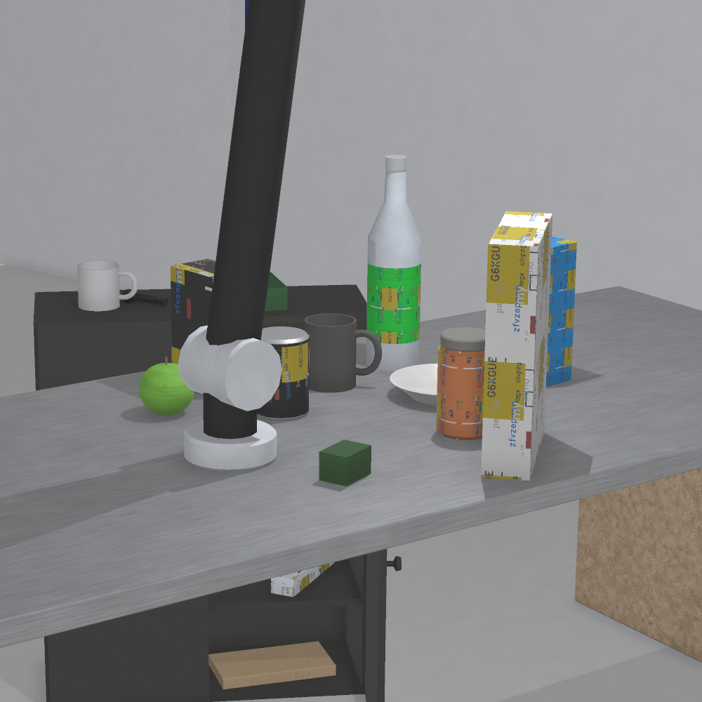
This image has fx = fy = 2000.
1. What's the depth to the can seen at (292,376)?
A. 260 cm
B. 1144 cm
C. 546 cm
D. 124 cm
A
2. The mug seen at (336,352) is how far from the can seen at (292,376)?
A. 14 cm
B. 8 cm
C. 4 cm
A
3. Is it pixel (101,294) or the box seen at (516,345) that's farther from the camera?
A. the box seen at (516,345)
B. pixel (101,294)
B
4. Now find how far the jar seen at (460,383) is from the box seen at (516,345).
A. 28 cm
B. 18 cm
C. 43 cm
B
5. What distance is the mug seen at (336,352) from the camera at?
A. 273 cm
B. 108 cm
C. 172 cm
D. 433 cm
A
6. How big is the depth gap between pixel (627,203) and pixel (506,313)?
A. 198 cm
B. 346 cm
B
